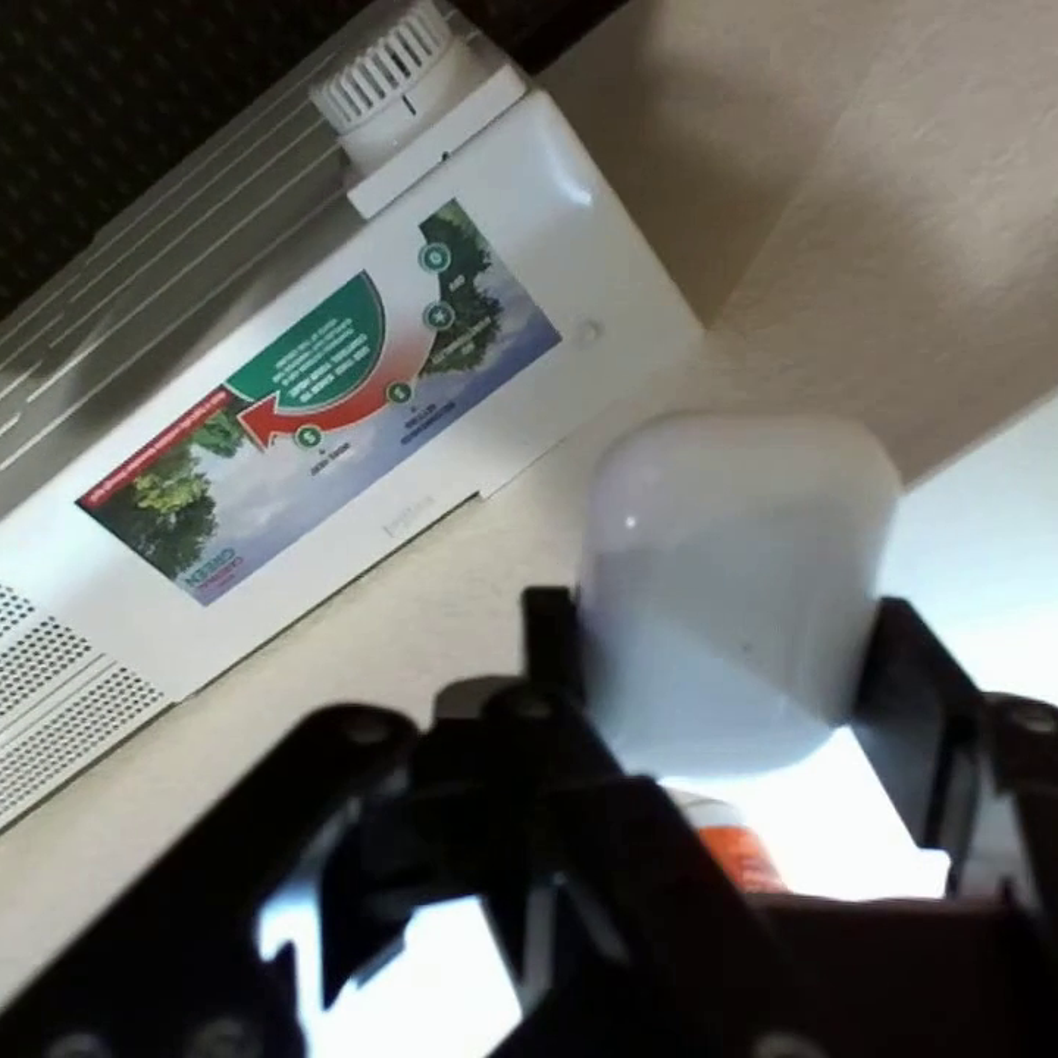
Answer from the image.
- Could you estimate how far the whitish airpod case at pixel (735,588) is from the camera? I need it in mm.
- 149 mm.
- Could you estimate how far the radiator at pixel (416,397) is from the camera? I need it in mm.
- 462 mm.
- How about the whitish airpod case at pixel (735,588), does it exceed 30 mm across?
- Yes.
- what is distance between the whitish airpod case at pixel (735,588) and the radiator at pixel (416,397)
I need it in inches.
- 13.0 in.
